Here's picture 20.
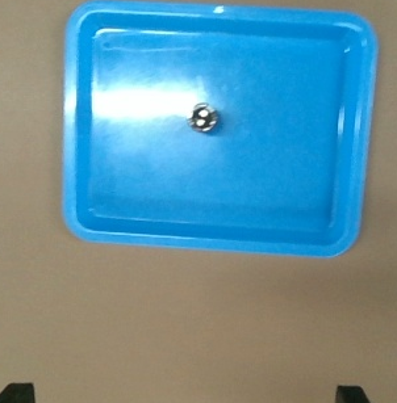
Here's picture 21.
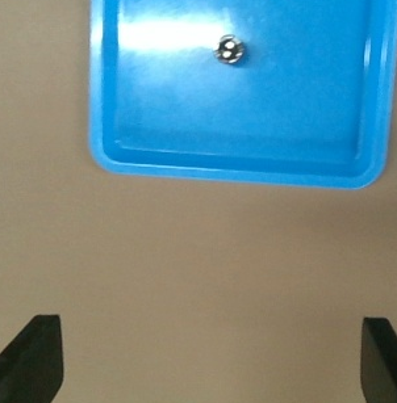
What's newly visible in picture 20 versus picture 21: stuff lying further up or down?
Up.
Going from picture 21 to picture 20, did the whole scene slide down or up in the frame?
Down.
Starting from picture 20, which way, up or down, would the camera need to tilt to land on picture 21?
Down.
